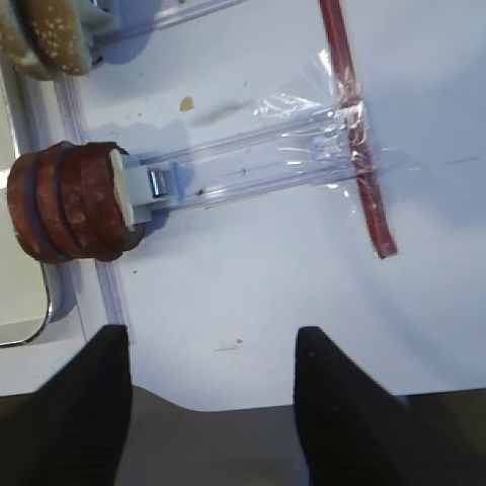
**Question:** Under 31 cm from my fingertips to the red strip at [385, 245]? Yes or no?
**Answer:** Yes

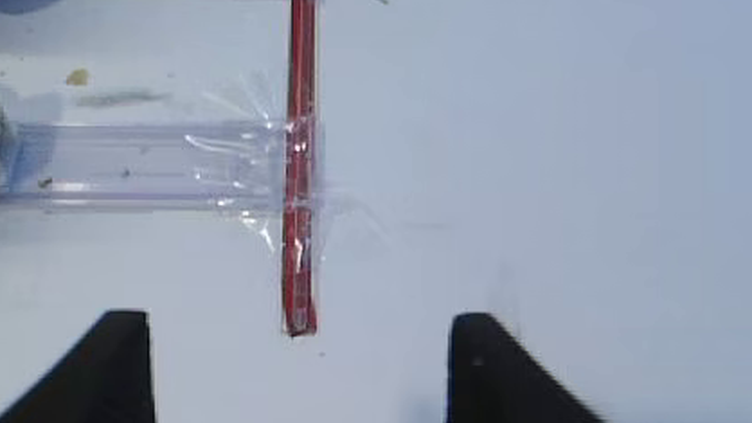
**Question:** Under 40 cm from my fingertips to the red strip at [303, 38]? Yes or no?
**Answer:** Yes

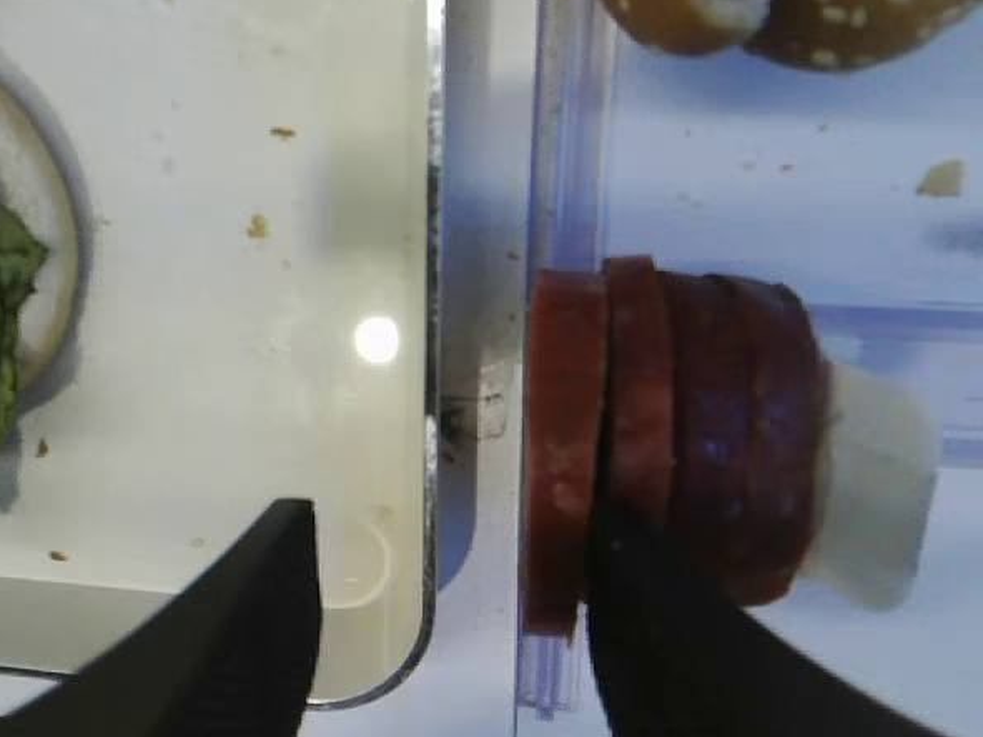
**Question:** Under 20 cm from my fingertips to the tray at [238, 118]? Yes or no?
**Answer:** Yes

